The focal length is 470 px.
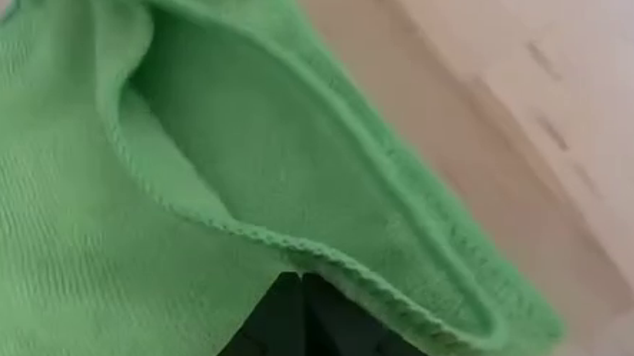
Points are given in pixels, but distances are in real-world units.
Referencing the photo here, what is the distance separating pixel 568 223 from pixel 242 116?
9.3 cm

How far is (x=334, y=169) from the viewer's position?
0.131 meters

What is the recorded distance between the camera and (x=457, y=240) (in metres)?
0.124

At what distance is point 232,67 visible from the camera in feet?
0.469

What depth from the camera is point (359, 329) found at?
2.97 inches

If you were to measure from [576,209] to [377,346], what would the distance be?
0.272 feet

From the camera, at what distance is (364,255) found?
0.406 feet

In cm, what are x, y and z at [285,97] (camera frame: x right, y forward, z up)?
(-1.0, 13.8, 2.3)

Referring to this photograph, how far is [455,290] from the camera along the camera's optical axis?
0.118 metres

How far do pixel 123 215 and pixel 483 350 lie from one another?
4.19 inches

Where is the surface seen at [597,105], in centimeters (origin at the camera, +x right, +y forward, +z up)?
(7.5, 13.5, 1.9)

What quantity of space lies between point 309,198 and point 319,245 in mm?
15

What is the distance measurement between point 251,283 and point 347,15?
94mm

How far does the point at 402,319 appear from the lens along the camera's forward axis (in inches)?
4.48

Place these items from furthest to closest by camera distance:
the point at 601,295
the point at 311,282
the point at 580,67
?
the point at 580,67, the point at 601,295, the point at 311,282

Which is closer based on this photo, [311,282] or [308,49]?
[311,282]

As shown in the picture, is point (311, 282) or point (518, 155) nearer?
point (311, 282)

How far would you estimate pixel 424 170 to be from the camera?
13.2cm

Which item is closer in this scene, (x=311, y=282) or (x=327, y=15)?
(x=311, y=282)

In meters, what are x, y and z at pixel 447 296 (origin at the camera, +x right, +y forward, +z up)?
(0.032, 0.118, -0.030)

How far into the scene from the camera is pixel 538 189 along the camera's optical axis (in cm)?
13.0

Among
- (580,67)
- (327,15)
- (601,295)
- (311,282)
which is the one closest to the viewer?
(311,282)

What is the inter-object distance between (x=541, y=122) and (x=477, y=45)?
0.100 feet
